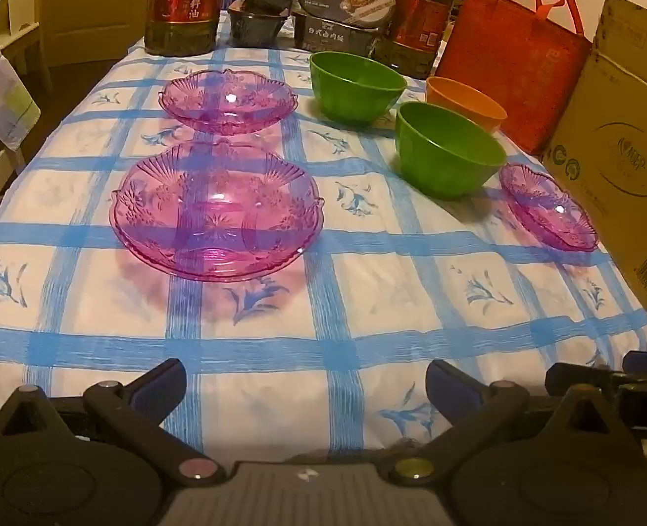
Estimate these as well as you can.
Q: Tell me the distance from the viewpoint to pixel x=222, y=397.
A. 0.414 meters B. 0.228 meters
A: B.
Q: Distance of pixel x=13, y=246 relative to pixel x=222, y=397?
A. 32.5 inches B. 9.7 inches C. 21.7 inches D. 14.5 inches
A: B.
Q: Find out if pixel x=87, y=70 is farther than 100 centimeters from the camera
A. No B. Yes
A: B.
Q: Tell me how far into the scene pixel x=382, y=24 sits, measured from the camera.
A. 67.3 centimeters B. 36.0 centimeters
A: A.
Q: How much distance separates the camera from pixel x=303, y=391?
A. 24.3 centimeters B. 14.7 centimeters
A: A.
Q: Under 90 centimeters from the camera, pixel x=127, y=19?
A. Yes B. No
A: B.
